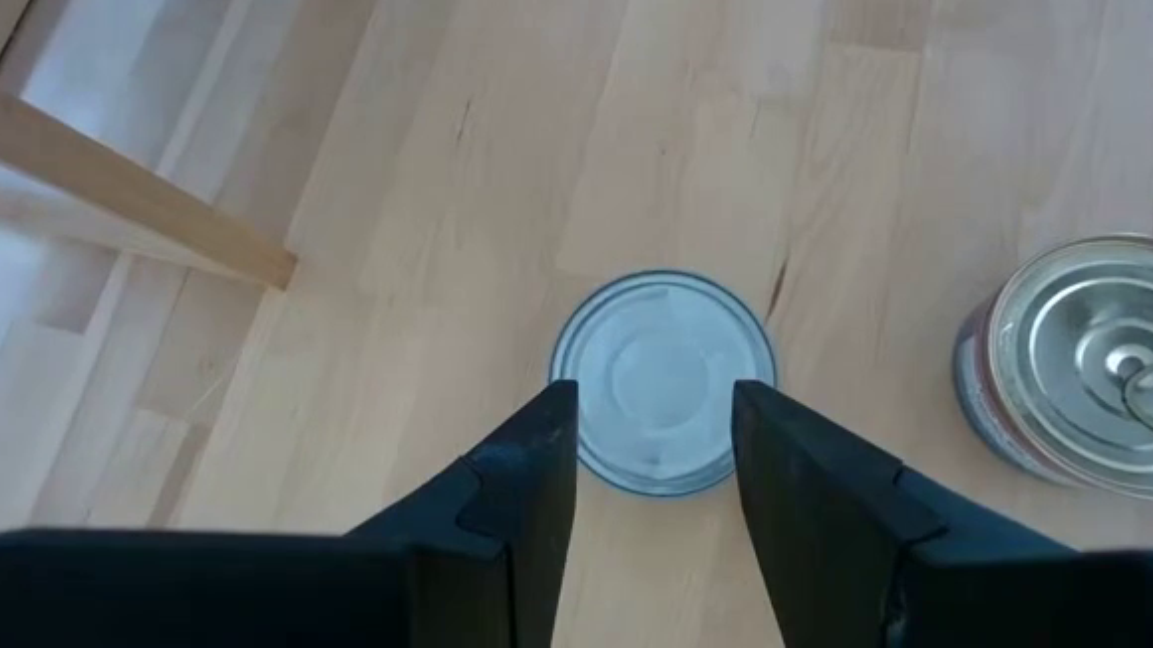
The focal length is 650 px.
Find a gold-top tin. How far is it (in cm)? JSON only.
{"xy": [1098, 360], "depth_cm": 20.7}
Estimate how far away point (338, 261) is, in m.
0.311
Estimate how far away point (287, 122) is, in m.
0.339
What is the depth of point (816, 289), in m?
0.268
